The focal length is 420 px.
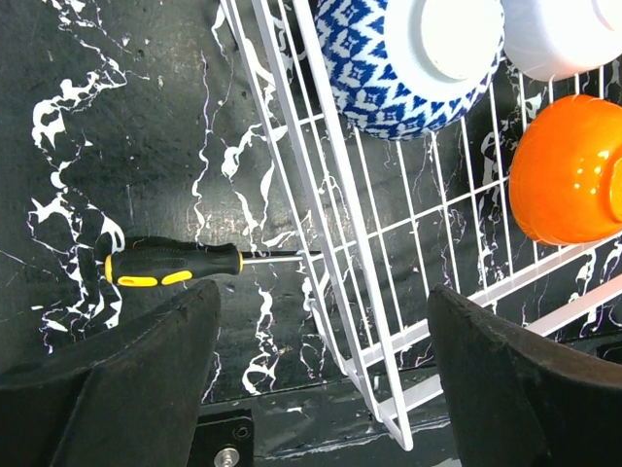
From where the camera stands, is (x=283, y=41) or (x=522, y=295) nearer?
(x=283, y=41)

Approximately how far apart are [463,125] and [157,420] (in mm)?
294

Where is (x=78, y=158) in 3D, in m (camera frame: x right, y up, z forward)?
(-0.139, 0.045, 0.256)

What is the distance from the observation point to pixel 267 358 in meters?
0.333

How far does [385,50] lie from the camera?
0.207 meters

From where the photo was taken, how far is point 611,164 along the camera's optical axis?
10.38 inches

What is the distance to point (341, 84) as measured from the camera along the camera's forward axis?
23.1 cm

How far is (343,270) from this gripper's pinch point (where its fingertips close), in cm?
18.5

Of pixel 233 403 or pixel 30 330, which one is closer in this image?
pixel 30 330

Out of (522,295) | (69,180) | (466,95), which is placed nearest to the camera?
(466,95)

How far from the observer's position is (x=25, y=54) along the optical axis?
23.5 cm

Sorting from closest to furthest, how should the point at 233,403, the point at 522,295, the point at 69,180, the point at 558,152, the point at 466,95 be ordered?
the point at 466,95 < the point at 69,180 < the point at 558,152 < the point at 233,403 < the point at 522,295

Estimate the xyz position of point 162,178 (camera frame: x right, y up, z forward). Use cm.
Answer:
(-9.5, 3.5, 27.4)

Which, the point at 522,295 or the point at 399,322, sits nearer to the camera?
the point at 399,322

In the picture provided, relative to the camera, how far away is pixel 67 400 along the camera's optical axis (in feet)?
0.210

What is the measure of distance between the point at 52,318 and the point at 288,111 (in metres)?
0.210

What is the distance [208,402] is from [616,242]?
44.0 centimetres

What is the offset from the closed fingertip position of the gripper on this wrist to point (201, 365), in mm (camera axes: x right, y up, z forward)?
(-37, -21, -20)

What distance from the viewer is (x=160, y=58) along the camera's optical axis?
0.840ft

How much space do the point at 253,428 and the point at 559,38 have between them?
35.7cm

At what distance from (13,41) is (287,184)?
17.3cm

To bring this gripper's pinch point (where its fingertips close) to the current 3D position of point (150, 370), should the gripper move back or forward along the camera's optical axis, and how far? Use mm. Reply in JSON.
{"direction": "back", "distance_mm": 56}

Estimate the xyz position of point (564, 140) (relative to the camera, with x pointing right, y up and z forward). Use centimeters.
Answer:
(17.2, 6.3, 27.6)

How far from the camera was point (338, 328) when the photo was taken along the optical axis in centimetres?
34.7

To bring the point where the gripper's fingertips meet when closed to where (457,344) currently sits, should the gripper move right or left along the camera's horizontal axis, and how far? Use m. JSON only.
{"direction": "right", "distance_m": 0.036}

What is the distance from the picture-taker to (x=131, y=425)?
0.084 metres

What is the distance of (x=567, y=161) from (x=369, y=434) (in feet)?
0.944
